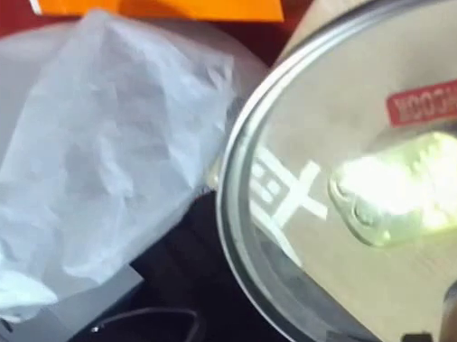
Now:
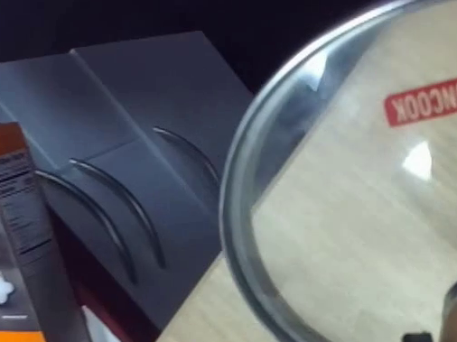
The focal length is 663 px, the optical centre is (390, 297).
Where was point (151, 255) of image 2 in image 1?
out of view
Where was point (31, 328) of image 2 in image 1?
out of view
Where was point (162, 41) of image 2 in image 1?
out of view
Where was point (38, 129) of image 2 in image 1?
out of view
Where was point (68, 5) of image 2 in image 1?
out of view
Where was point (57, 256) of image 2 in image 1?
out of view
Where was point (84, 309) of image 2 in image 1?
out of view
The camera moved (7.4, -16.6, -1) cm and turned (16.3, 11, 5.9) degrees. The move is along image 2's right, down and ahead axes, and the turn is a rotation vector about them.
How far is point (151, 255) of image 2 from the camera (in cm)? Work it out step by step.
Match in image 1: out of view, so can't triangulate
Depth by eye ≈ 72.9 cm
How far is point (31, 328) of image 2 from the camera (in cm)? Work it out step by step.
Match in image 1: out of view, so can't triangulate
Depth by eye ≈ 60.6 cm
